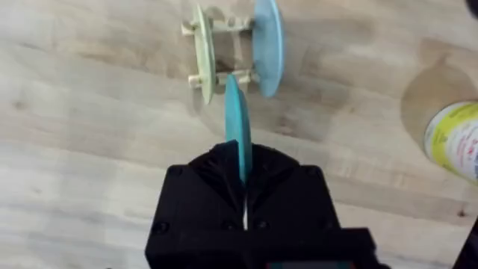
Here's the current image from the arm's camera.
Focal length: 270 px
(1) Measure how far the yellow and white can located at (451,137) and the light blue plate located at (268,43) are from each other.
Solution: Roughly 11.2 inches in a straight line.
